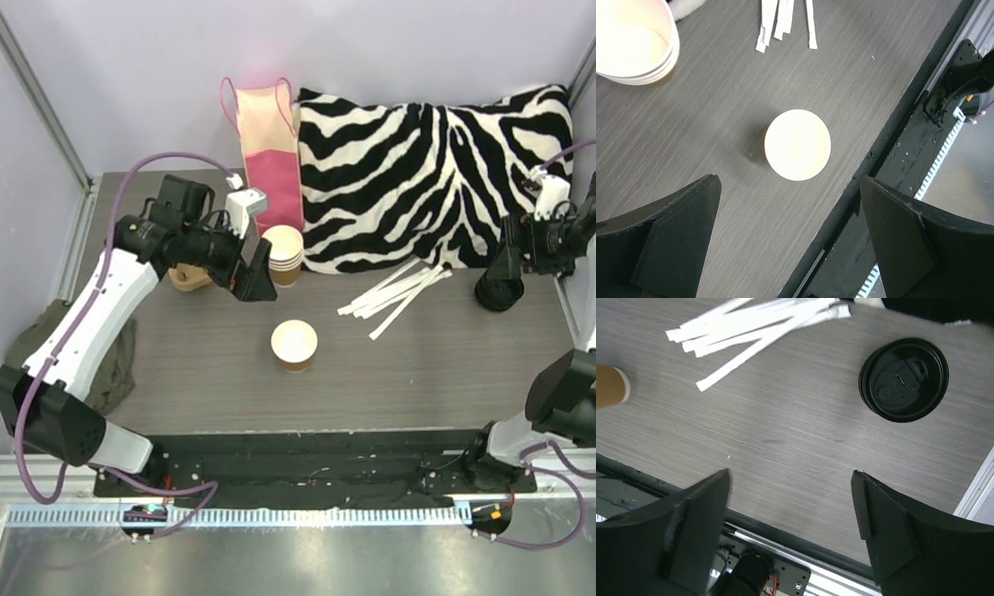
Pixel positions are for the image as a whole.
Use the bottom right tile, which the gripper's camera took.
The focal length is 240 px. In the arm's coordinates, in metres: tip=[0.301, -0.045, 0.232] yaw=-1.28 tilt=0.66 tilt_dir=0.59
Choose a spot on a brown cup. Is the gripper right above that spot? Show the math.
Brown cup: pixel (609, 387)
Where the gripper would land: (827, 424)
Gap right in the picture ≈ -0.341 m
Gap up in the picture ≈ 0.051 m
Picture right, in the arm's axes = (cos(yaw), sin(yaw)) = (cos(-1.28), sin(-1.28)) = (0.287, -0.958)
Picture up, in the arm's axes = (-sin(yaw), cos(yaw)) = (0.958, 0.287)
Move = gap right * picture right + gap up * picture up = -0.341 * (0.287, -0.958) + 0.051 * (0.958, 0.287) = (-0.049, 0.341) m
New position = tip + move = (0.301, -0.045) + (-0.049, 0.341) = (0.252, 0.296) m
Length of the move = sqrt((-0.049)^2 + 0.341^2) = 0.345 m
Lined up (within 0.02 m)? 0.345 >= 0.02, so no
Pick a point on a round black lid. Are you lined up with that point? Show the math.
Round black lid: pixel (903, 378)
Where the gripper would land: (827, 424)
Gap right in the picture ≈ 0.089 m
Gap up in the picture ≈ 0.064 m
Picture right, in the arm's axes = (cos(yaw), sin(yaw)) = (cos(-1.28), sin(-1.28)) = (0.287, -0.958)
Picture up, in the arm's axes = (-sin(yaw), cos(yaw)) = (0.958, 0.287)
Move = gap right * picture right + gap up * picture up = 0.089 * (0.287, -0.958) + 0.064 * (0.958, 0.287) = (0.087, -0.067) m
New position = tip + move = (0.301, -0.045) + (0.087, -0.067) = (0.388, -0.112) m
Length of the move = sqrt(0.087^2 + (-0.067)^2) = 0.110 m
Lined up (within 0.02 m)? 0.110 >= 0.02, so no
